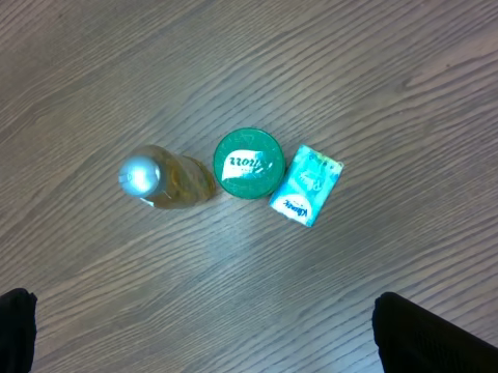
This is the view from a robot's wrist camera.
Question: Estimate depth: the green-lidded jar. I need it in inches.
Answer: 11.7 inches

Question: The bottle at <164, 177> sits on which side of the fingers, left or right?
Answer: left

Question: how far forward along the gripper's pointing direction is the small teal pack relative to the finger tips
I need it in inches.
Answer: 9.5 inches

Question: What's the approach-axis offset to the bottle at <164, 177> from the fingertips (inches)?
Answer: 5.8 inches

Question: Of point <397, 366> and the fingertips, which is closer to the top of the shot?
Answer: the fingertips

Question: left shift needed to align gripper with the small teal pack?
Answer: no

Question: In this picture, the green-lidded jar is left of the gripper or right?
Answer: right

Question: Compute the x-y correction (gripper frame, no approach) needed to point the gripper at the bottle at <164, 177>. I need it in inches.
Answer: left 1.4 inches, down 0.9 inches

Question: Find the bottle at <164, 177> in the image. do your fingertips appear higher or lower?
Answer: lower

